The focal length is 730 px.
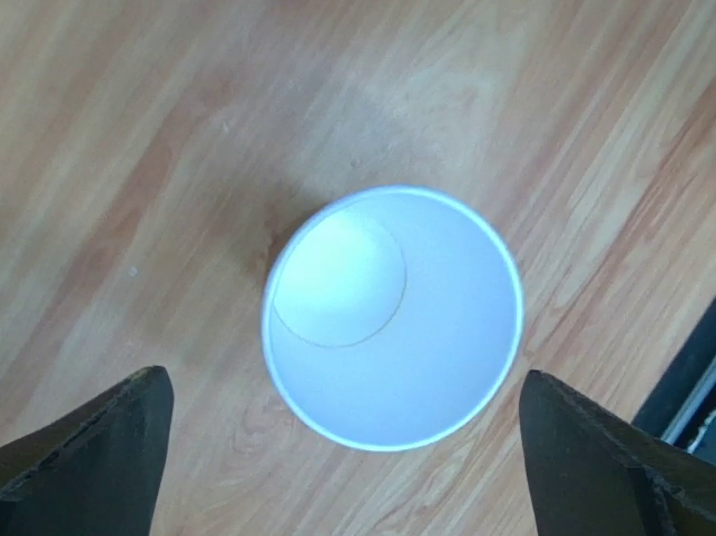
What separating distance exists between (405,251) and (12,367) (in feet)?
0.565

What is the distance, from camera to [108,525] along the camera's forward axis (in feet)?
0.357

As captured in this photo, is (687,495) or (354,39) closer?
(687,495)

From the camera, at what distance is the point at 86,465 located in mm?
99

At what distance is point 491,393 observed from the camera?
0.246m

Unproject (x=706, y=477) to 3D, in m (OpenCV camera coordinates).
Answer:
(0.044, 0.027, 0.091)

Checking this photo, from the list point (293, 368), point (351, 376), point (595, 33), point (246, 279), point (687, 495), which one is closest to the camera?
point (687, 495)

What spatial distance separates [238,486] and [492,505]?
0.129 meters

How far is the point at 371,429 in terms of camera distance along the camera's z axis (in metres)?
0.247

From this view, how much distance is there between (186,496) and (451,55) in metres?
0.229

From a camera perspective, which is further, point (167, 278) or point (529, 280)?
point (529, 280)

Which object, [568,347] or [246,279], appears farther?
[568,347]

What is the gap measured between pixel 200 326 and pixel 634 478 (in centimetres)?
24.3

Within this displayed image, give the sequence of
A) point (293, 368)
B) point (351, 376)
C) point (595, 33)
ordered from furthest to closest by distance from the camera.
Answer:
point (595, 33) > point (351, 376) > point (293, 368)

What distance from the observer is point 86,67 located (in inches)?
11.19

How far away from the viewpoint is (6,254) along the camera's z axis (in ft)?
0.940

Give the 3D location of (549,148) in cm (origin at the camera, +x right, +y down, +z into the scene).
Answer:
(8.9, -5.5, 33.9)

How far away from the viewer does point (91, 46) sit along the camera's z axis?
0.284m

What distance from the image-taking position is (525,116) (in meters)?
0.334

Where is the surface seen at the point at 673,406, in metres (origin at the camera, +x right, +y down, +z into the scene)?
(0.169, 0.074, 0.386)

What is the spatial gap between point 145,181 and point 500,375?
0.161 meters

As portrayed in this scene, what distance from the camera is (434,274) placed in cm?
29.7
